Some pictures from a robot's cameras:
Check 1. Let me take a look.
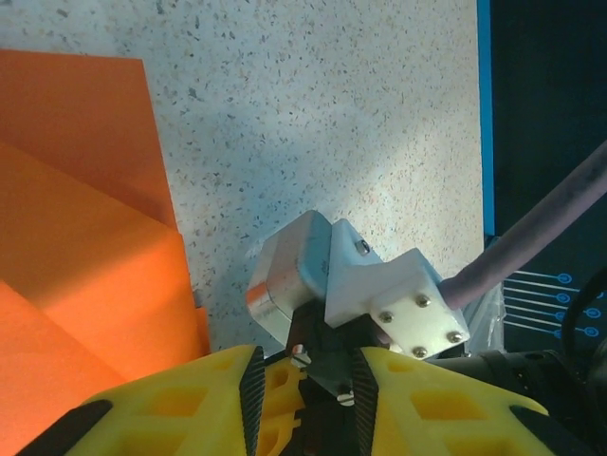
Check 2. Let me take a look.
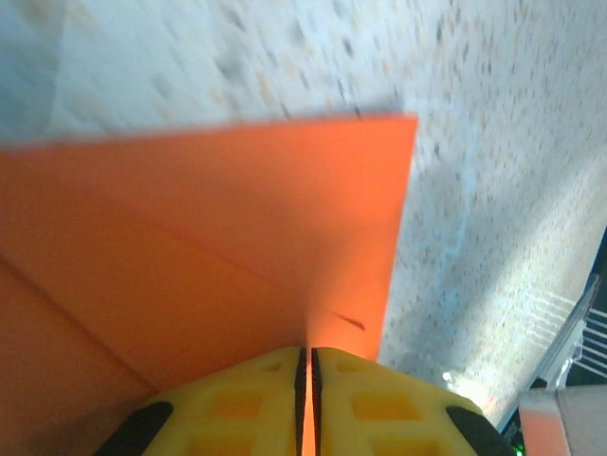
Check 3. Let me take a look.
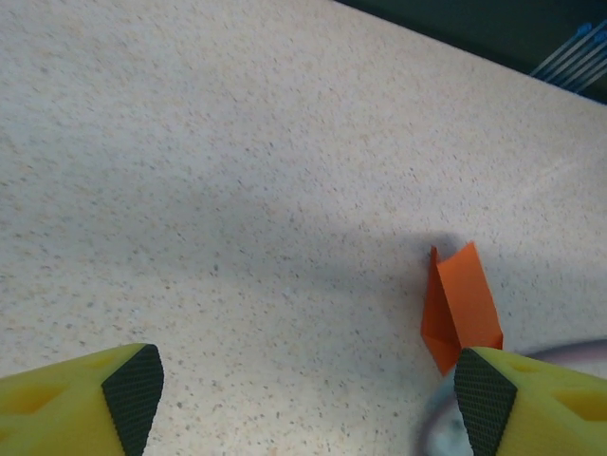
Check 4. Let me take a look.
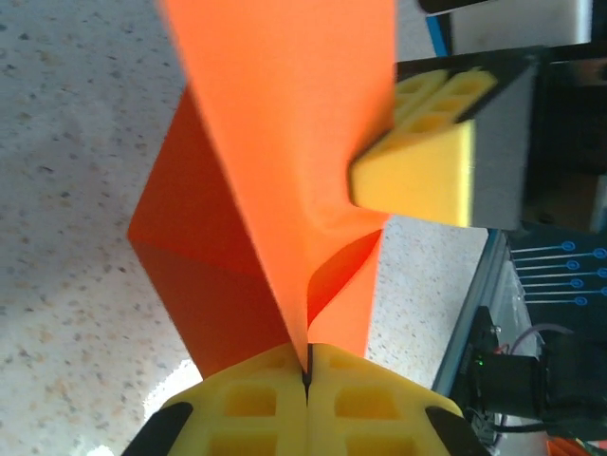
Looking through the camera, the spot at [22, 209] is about 127 millimeters away.
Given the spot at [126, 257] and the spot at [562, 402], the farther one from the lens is the spot at [562, 402].
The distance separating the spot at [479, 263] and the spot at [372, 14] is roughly 485 millimeters.
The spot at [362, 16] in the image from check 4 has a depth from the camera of 98 millimeters.
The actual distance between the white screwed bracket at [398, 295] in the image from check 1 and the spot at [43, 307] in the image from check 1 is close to 111 millimeters.
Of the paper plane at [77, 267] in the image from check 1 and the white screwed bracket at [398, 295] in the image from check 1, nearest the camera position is the white screwed bracket.
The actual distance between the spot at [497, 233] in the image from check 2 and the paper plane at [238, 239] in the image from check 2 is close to 144 millimeters.
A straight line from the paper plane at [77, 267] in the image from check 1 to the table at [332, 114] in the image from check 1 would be 160 millimeters long.
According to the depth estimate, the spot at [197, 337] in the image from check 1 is 164 millimeters from the camera.
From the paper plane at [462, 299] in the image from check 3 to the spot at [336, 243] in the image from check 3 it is 131 millimeters.
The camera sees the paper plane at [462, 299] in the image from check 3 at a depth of 349 millimeters.
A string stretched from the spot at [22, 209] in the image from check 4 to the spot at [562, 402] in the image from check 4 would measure 425 millimeters.
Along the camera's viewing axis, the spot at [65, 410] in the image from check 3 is 60 millimeters out.
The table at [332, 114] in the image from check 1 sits 224 millimeters from the camera.
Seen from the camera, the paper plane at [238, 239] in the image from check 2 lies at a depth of 70 millimeters.
